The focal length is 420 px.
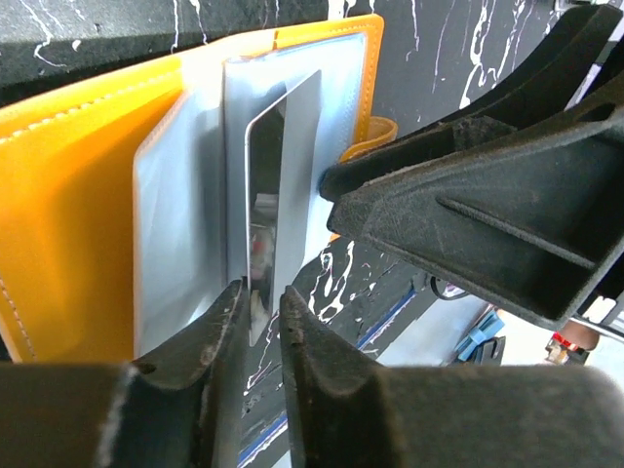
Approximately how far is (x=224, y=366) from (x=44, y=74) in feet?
0.238

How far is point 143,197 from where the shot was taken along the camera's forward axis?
0.325 feet

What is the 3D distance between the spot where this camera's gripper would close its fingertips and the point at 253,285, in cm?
0.6

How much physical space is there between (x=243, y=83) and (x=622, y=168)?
0.114m

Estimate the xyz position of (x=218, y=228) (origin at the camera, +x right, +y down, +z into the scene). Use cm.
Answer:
(-3.1, -0.2, 13.9)

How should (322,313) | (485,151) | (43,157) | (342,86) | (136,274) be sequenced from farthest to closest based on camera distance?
(322,313)
(342,86)
(485,151)
(136,274)
(43,157)

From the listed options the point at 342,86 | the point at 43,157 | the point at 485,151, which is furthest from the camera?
the point at 342,86

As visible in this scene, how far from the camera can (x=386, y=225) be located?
144mm

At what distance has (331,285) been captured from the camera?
0.252 metres

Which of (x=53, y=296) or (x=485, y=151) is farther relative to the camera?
(x=485, y=151)

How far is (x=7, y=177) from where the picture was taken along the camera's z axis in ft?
0.240

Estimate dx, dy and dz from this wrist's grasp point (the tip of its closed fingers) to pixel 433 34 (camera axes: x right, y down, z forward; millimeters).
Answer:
(76, -116, 63)

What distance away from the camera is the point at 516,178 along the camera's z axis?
5.38 inches

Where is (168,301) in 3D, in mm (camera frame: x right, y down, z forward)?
(-43, 20, 123)

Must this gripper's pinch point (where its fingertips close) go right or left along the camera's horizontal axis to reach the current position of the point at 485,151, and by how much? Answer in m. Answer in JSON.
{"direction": "right", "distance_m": 0.070}

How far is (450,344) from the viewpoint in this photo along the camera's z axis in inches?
29.62

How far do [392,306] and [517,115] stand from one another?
0.737ft

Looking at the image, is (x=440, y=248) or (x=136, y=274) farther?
(x=440, y=248)

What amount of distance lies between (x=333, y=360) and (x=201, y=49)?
8.3 centimetres

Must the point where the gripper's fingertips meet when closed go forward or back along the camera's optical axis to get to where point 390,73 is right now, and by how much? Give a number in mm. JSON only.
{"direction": "forward", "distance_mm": 48}

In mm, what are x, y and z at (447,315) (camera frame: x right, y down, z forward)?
(179, 109, 585)

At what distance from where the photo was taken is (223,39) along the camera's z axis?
0.114m

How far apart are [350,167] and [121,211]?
96 millimetres

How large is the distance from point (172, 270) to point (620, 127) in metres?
0.131

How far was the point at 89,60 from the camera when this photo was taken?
0.300 ft

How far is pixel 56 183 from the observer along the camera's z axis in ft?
0.272

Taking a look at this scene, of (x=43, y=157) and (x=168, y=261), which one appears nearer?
(x=43, y=157)
